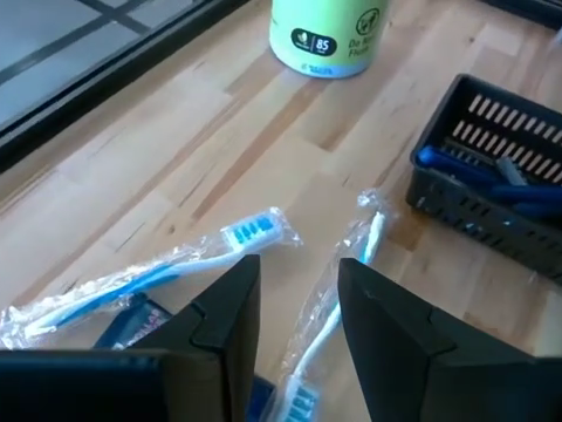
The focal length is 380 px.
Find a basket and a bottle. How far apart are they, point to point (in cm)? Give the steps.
Basket: at (488, 124), depth ≈ 30.2 cm
Bottle: at (324, 31), depth ≈ 32.2 cm
Difference across the image ≈ 15.4 cm
Depth difference = 32.2 - 30.2 = 2.0 cm
Distance = √(difference across the image² + depth difference²) = √(15.4² + 2.0²) = 15.5 cm
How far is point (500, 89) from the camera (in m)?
0.287
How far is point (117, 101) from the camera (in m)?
0.330
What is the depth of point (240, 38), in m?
0.390
